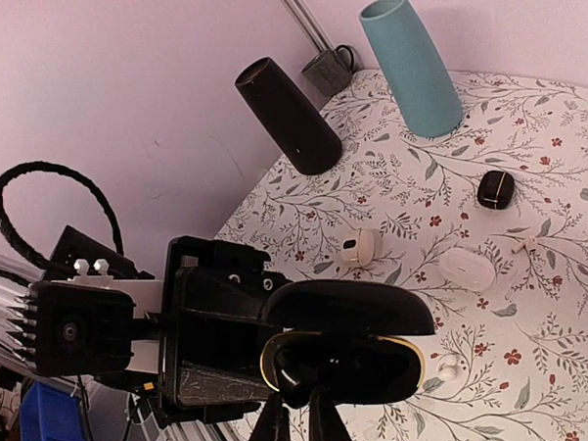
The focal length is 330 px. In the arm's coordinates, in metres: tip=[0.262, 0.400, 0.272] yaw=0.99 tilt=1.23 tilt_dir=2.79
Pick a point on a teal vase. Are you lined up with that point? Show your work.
Teal vase: pixel (408, 58)
Going straight down, the gripper lands at: (298, 404)
Error right in the picture ≈ 0.111 m
Error up in the picture ≈ 0.394 m
Picture right, in the arm's axes = (cos(yaw), sin(yaw)) = (cos(0.99), sin(0.99)) = (0.549, 0.836)
Picture up, in the arm's axes = (-sin(yaw), cos(yaw)) = (-0.836, 0.549)
Move = error right × picture right + error up × picture up = 0.111 × (0.549, 0.836) + 0.394 × (-0.836, 0.549) = (-0.268, 0.309) m
Goal = tip + move = (0.262, 0.400) + (-0.268, 0.309) = (-0.006, 0.709) m
Length of the move = √((-0.268)² + 0.309²) = 0.409 m
Lined up (within 0.02 m)? 0.409 ≥ 0.02, so no
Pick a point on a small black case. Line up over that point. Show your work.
Small black case: pixel (495, 190)
Going straight down, the gripper lands at: (298, 404)
Error right in the picture ≈ 0.132 m
Error up in the picture ≈ 0.242 m
Picture right, in the arm's axes = (cos(yaw), sin(yaw)) = (cos(0.99), sin(0.99)) = (0.549, 0.836)
Picture up, in the arm's axes = (-sin(yaw), cos(yaw)) = (-0.836, 0.549)
Move = error right × picture right + error up × picture up = 0.132 × (0.549, 0.836) + 0.242 × (-0.836, 0.549) = (-0.130, 0.243) m
Goal = tip + move = (0.262, 0.400) + (-0.130, 0.243) = (0.132, 0.643) m
Length of the move = √((-0.130)² + 0.243²) = 0.276 m
Lined up already (within 0.02 m)? 0.276 ≥ 0.02, so no
